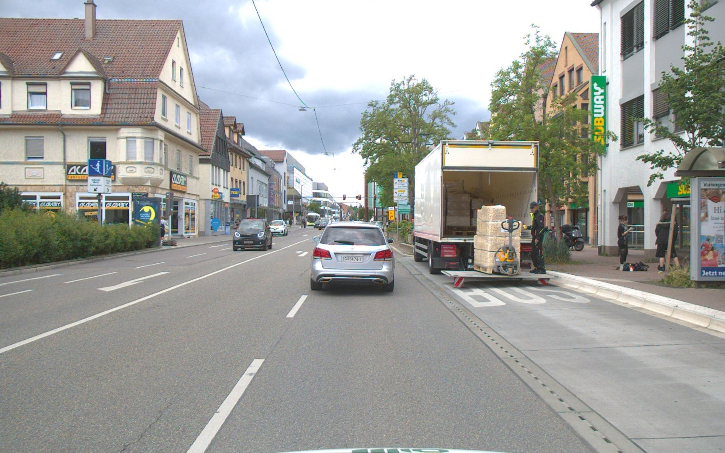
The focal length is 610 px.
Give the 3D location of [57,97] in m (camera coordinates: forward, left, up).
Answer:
(38.89, 19.80, 7.63)

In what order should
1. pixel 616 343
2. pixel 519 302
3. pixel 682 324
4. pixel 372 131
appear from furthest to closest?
1. pixel 372 131
2. pixel 519 302
3. pixel 682 324
4. pixel 616 343

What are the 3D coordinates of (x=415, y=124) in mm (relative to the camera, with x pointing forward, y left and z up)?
(67238, -5228, 10381)

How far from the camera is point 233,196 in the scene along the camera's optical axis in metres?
64.3

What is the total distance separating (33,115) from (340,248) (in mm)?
34492

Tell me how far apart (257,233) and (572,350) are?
24.6m

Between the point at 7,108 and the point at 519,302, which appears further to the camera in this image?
the point at 7,108

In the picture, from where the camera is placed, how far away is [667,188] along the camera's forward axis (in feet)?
69.6

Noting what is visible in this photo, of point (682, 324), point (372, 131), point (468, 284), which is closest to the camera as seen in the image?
point (682, 324)

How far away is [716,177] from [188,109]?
41969 millimetres

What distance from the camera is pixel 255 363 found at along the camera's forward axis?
21.7 ft

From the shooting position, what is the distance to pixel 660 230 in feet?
57.7

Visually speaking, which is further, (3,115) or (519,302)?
(3,115)

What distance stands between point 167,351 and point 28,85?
127ft

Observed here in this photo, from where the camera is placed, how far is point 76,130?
38625 mm

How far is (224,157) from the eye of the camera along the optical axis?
6067 cm

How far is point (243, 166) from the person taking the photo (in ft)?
235

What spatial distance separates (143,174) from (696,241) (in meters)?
33.5

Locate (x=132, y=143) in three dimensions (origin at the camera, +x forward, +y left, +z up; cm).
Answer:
(3855, 1491, 480)

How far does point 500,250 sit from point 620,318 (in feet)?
17.1

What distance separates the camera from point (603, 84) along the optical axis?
25.3 m

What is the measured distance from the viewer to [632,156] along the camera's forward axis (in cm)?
2343

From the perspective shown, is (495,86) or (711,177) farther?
(495,86)
